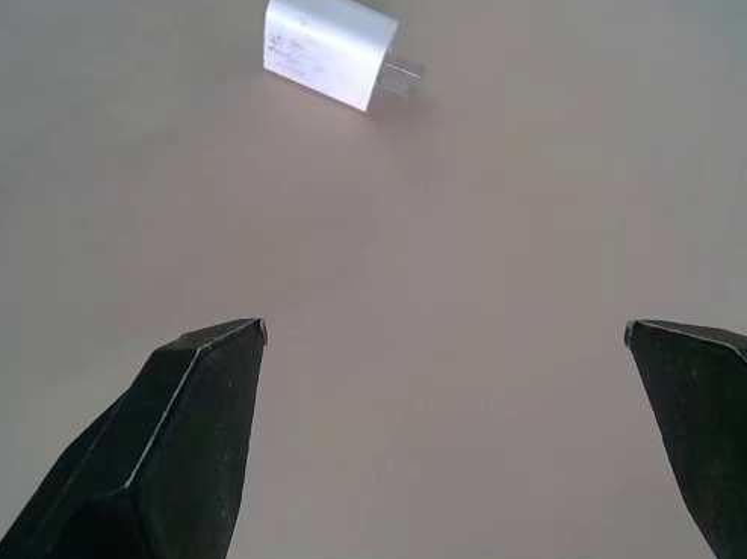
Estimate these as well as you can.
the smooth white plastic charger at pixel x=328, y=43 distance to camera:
0.219 metres.
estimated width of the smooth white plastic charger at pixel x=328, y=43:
0.038 metres.
